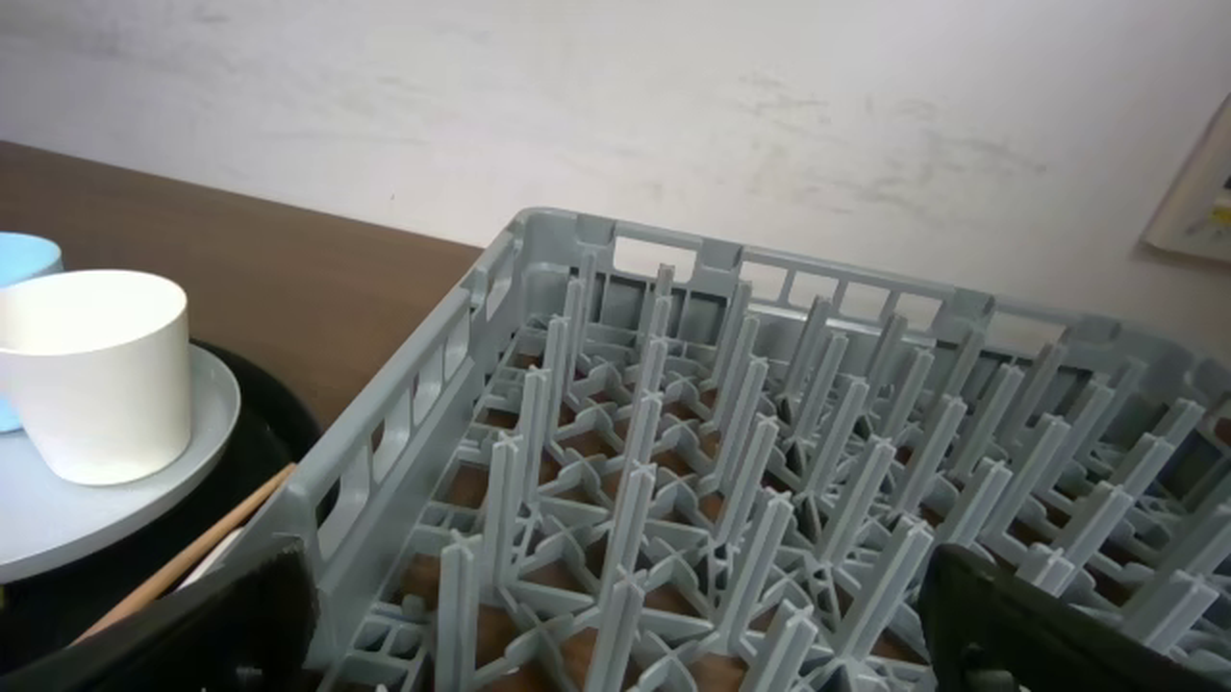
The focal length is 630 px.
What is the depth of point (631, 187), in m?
0.587
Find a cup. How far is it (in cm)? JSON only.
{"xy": [97, 381], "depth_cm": 25.4}
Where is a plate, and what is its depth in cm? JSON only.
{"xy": [66, 519], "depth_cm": 27.9}
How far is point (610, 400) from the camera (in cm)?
41.3
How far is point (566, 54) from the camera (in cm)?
54.6
